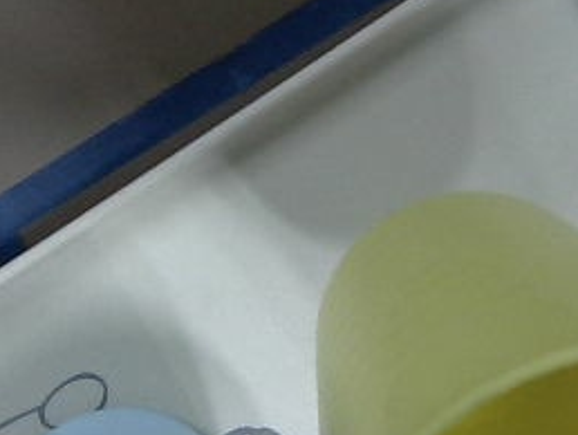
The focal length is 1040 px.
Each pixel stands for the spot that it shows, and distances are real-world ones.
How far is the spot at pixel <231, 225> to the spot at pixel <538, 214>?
4 in
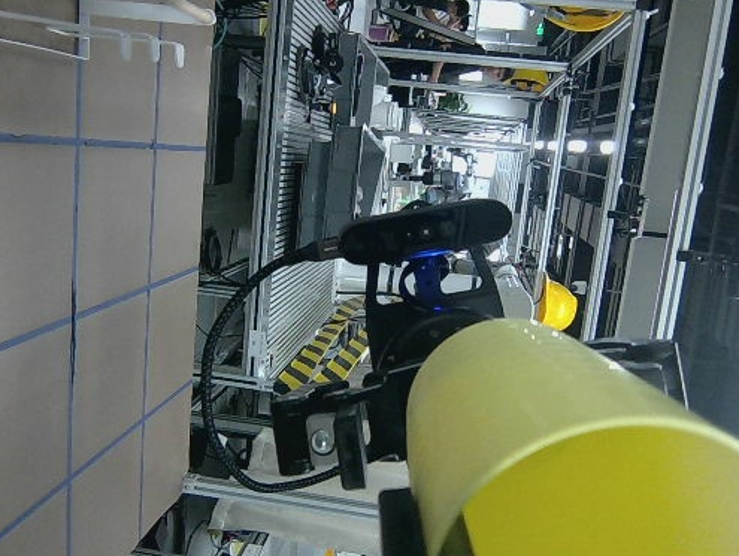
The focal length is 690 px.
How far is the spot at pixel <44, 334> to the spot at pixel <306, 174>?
57 in
